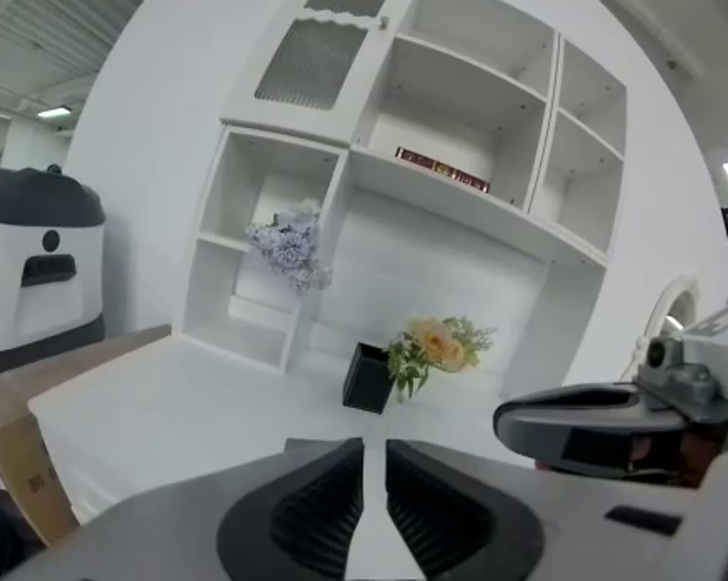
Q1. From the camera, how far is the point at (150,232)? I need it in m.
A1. 0.746

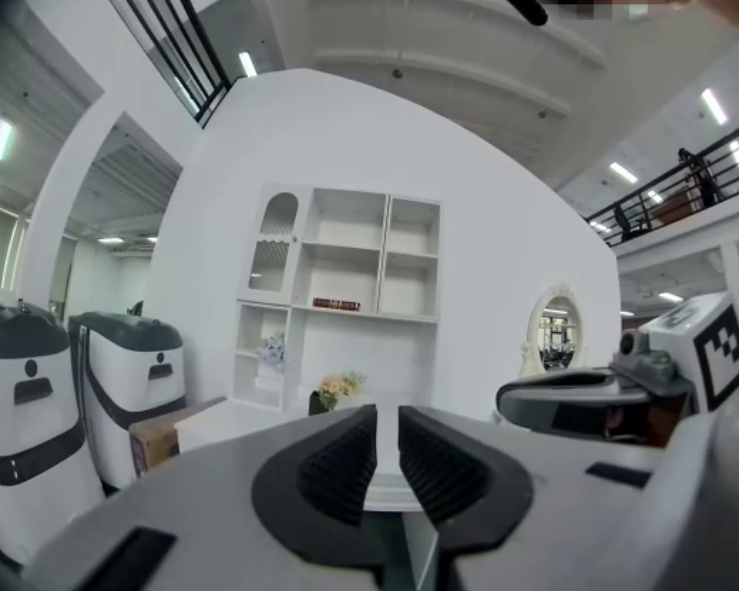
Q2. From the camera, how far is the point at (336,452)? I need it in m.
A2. 0.065

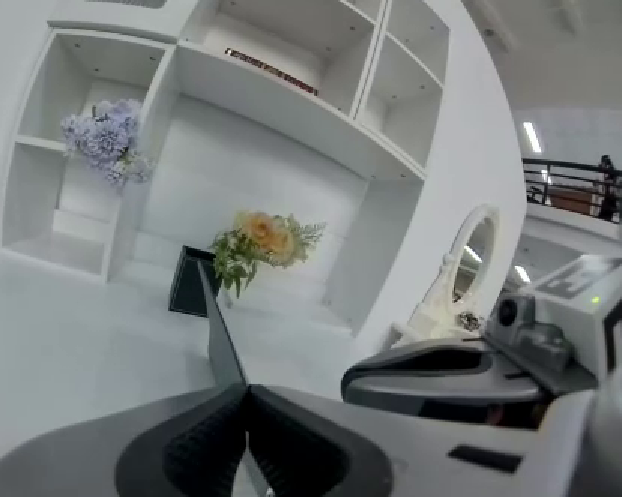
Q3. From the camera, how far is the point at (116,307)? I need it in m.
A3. 0.289

